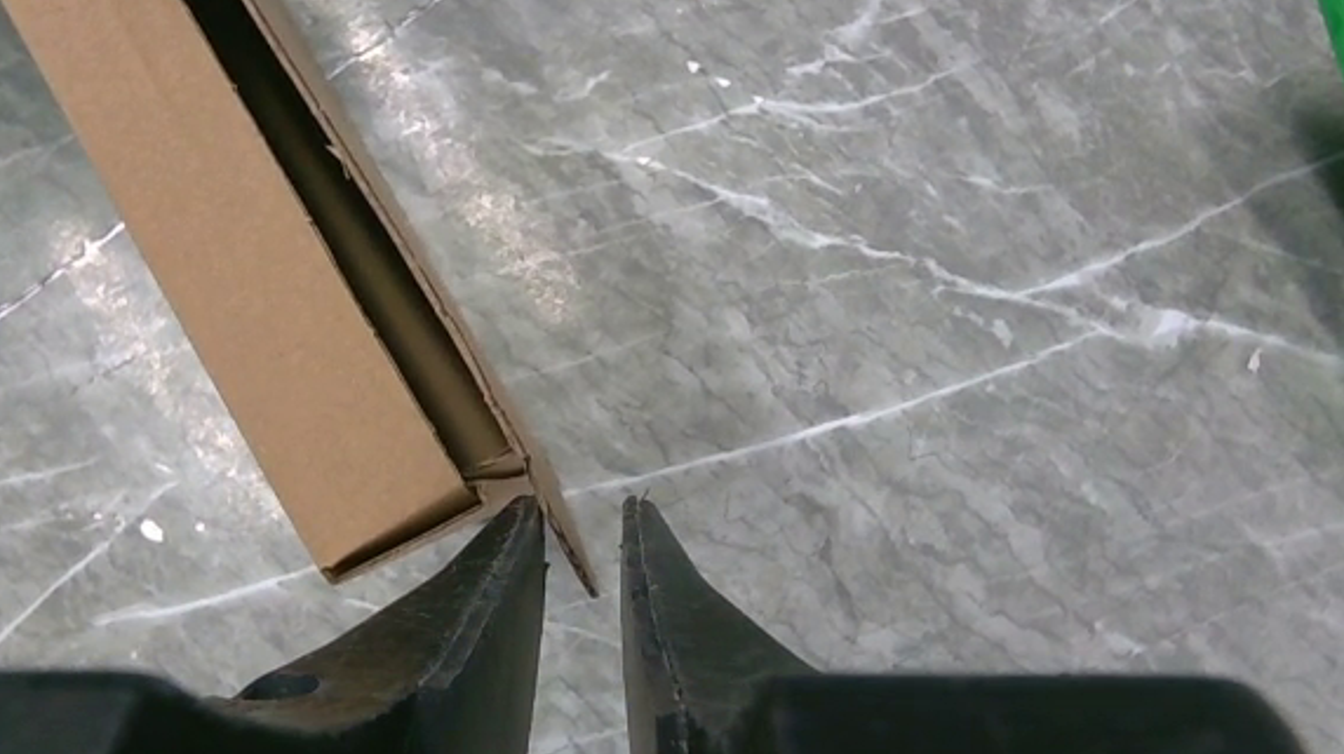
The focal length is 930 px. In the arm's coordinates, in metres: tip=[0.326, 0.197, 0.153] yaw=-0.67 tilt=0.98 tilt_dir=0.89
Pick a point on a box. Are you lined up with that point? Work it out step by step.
Box: at (341, 358)
Where the gripper would land if lowered vertically: (588, 510)
Error right in the picture ~ -0.042 m
Error up in the picture ~ 0.027 m
Picture right, in the arm's axes = (cos(yaw), sin(yaw)) = (cos(-0.67), sin(-0.67)) = (0.784, -0.621)
Picture up, in the arm's axes = (-sin(yaw), cos(yaw)) = (0.621, 0.784)
Move = error right * picture right + error up * picture up = -0.042 * (0.784, -0.621) + 0.027 * (0.621, 0.784) = (-0.016, 0.047) m
Goal = tip + move = (0.326, 0.197) + (-0.016, 0.047) = (0.310, 0.244) m
Distance to move = sqrt((-0.016)**2 + 0.047**2) = 0.050 m
Lined up (within 0.02 m)? 0.050 >= 0.02, so no
